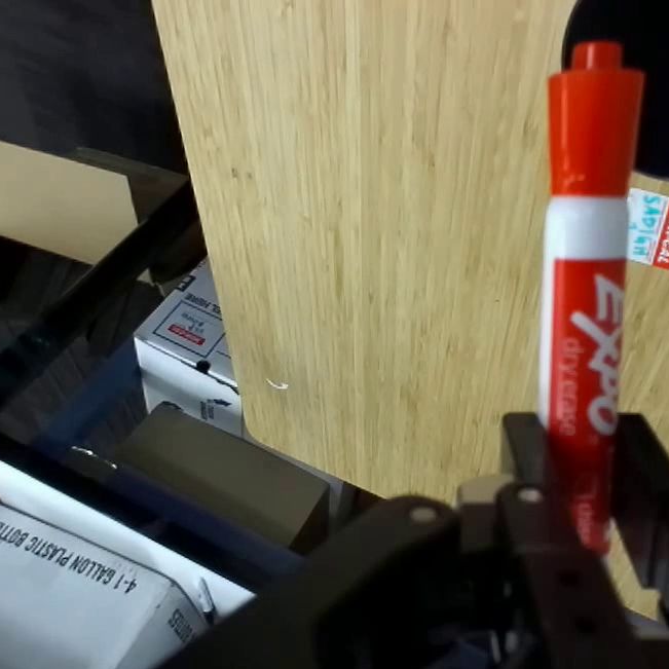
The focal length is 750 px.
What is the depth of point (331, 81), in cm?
47.1
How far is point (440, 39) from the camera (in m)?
0.42
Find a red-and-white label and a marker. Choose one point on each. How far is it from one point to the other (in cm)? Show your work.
Red-and-white label: pixel (588, 279), depth: about 14.4 cm
Marker: pixel (596, 88), depth: about 13.4 cm
Gap in the image plane: about 3.3 cm
Depth gap = 14.4 - 13.4 = 1.0 cm
Total distance = sqrt(gap in the image plane^2 + depth gap^2) = sqrt(3.3^2 + 1.0^2) = 3.4 cm
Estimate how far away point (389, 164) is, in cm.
49.8
